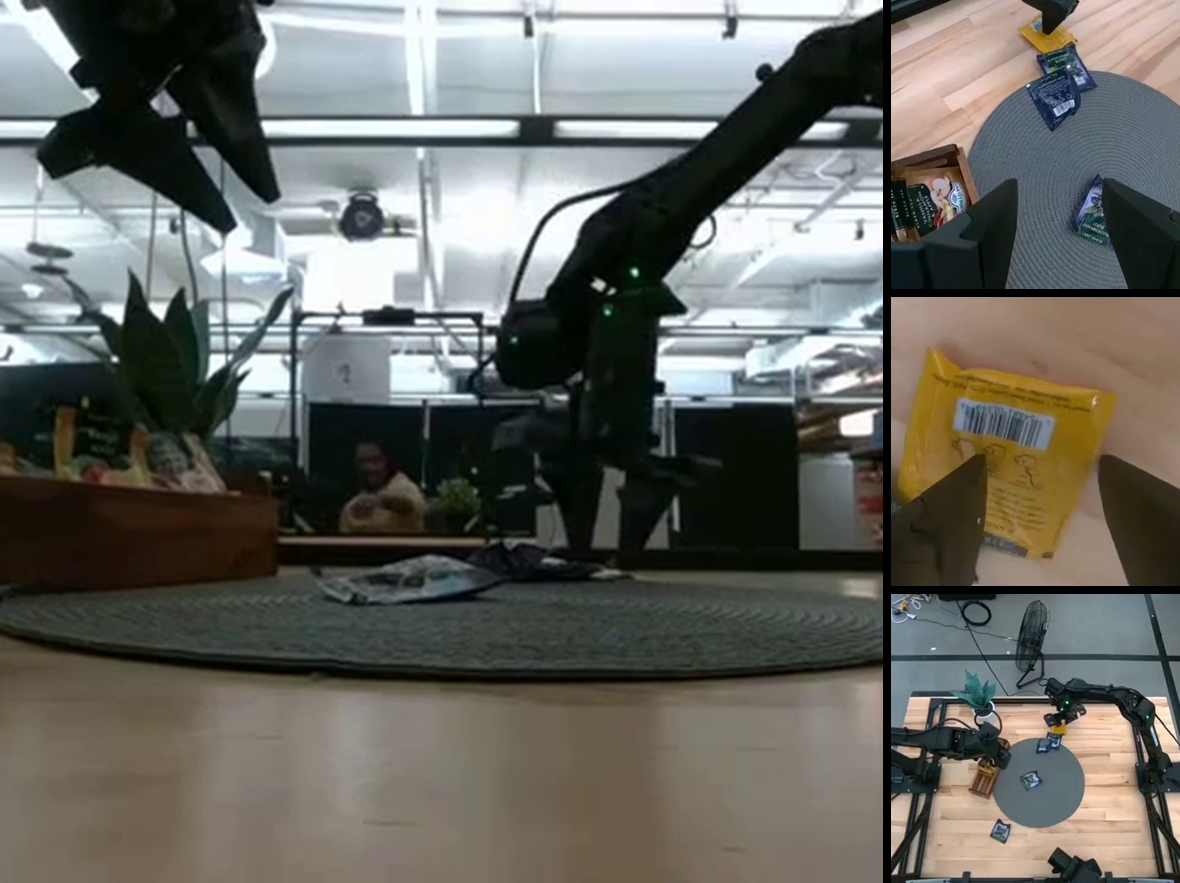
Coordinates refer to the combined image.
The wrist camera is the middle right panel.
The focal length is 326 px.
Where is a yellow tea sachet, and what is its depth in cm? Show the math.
Location: (1004, 457)
Opposite edges: (905, 434), (1087, 479)
Size in pixels = sqrt((1087 - 905)^2 + (479 - 434)^2) = 187 px
True size: about 6.5 cm
Depth = focal length * true size / size in pixels = 326 * 6.5 / 187 = 11.3 cm
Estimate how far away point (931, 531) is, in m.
0.058
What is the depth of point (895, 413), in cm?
11.7
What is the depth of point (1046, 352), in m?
0.102
